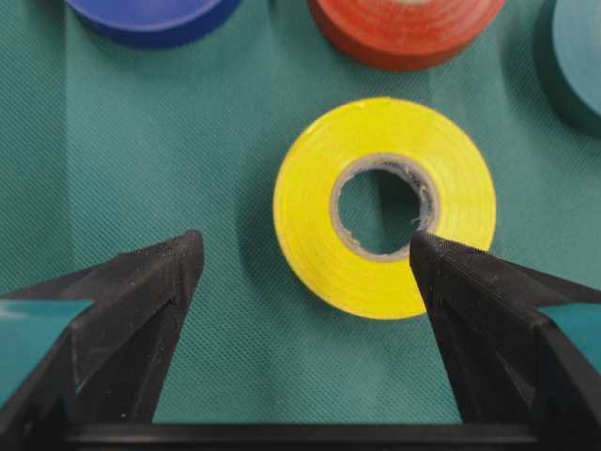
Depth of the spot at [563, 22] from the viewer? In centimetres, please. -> 20.8
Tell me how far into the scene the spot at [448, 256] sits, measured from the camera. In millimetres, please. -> 135
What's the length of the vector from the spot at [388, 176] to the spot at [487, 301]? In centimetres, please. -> 11.2
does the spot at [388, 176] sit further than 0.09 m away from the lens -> Yes
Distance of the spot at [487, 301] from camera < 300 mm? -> Yes
